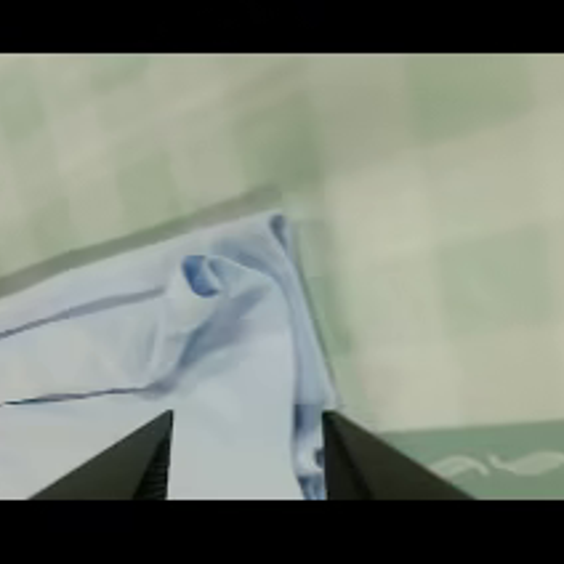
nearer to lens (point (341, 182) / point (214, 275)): point (341, 182)
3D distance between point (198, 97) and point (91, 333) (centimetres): 16.7
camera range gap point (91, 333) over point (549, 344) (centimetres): 13.1
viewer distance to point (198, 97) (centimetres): 29.0
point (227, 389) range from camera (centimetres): 33.0
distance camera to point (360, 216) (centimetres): 26.8
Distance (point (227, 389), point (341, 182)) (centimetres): 13.2
